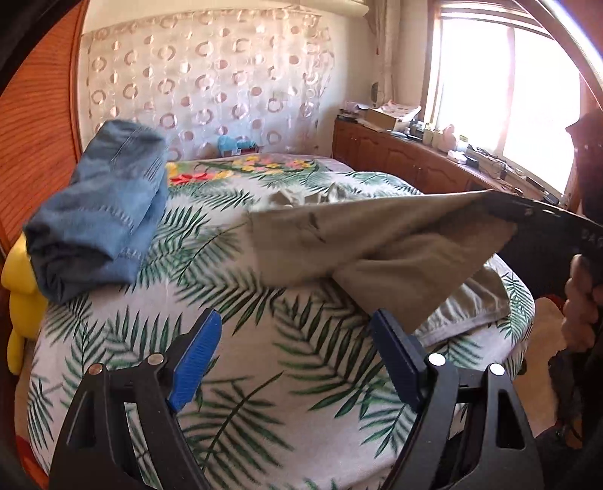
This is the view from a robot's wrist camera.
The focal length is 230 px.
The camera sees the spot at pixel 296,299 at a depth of 21 centimetres.
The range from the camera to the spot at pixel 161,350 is 15 centimetres.
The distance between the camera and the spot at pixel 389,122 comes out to 151 centimetres.
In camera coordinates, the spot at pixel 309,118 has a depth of 189 centimetres.
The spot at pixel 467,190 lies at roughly 104 centimetres from the camera.
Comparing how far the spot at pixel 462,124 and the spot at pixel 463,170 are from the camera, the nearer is the spot at pixel 463,170.
